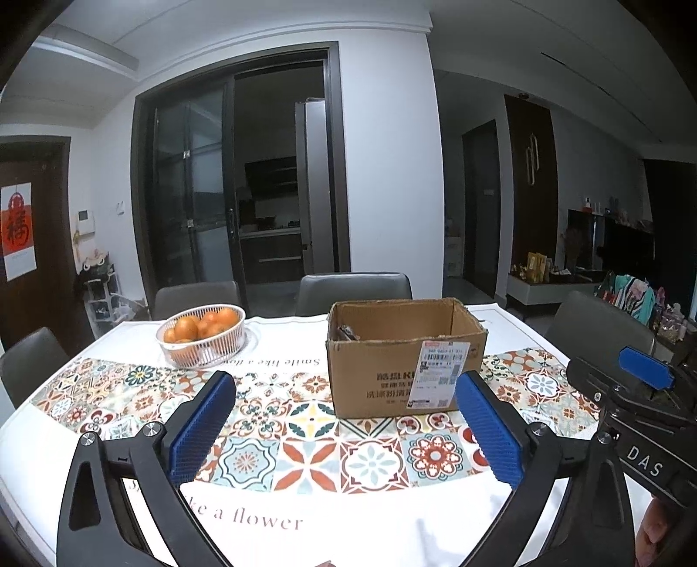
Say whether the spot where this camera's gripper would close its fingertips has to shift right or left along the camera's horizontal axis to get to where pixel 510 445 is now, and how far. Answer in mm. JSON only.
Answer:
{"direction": "right", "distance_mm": 53}

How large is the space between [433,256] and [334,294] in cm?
95.5

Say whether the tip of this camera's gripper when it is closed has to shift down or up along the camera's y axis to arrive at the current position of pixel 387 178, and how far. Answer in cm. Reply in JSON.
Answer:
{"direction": "up", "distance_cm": 71.2}

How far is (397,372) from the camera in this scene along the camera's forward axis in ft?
1.188

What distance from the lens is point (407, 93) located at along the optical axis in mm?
1233

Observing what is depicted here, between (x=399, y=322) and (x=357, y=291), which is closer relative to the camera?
(x=399, y=322)

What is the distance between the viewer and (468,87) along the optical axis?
6.684ft

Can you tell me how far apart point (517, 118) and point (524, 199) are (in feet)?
2.861

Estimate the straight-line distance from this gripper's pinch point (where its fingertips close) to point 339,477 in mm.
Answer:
261

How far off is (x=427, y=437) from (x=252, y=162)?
3.764 metres

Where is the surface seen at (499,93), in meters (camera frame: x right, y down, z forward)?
(1.594, -2.101, 1.815)

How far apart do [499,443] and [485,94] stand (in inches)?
132.43

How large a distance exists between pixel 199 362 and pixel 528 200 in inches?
114.47

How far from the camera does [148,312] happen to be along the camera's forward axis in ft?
5.284

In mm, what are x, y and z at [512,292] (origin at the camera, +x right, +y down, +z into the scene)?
(1664, -43, 2303)

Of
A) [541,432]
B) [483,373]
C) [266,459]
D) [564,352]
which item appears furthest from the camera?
[564,352]

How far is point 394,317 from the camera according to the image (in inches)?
19.13

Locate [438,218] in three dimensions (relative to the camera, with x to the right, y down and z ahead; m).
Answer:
(0.560, -0.470, 1.493)

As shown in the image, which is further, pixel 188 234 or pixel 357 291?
pixel 188 234

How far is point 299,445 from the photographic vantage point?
0.351 metres

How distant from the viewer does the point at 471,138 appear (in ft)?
9.008

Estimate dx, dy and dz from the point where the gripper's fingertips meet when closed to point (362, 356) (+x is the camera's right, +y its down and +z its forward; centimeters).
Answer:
(2.3, 4.6, 22.4)

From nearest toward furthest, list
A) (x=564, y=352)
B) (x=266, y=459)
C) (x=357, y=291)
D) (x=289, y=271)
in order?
(x=266, y=459), (x=564, y=352), (x=357, y=291), (x=289, y=271)

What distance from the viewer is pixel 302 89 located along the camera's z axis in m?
2.444

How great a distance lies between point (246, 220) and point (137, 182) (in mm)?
2254

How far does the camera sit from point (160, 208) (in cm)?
153.5

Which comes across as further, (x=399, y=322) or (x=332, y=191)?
(x=332, y=191)
